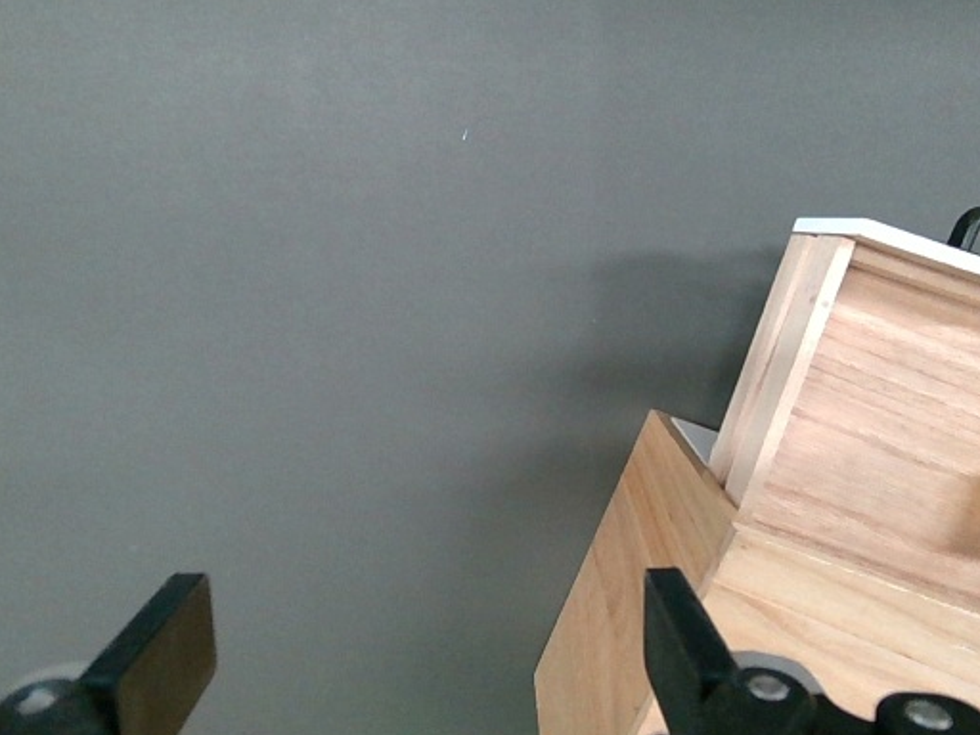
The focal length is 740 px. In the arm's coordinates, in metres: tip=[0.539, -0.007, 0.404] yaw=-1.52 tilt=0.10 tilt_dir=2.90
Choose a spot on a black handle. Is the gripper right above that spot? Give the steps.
Black handle: at (973, 221)
Spot straight below the gripper: (481, 320)
Offset right in the picture ≈ 0.278 m
Offset up in the picture ≈ 0.074 m
Picture right, in the arm's axes = (cos(yaw), sin(yaw)) = (cos(-1.52), sin(-1.52)) = (0.051, -0.999)
Picture up, in the arm's axes = (-sin(yaw), cos(yaw)) = (0.999, 0.051)
Move = offset right · picture right + offset up · picture up = 0.278 · (0.051, -0.999) + 0.074 · (0.999, 0.051) = (0.088, -0.274) m
Goal = tip + move = (0.539, -0.007) + (0.088, -0.274) = (0.627, -0.281) m
Distance to move = √(0.088² + (-0.274)²) = 0.288 m
Lined up (within 0.02 m)? 0.288 ≥ 0.02, so no
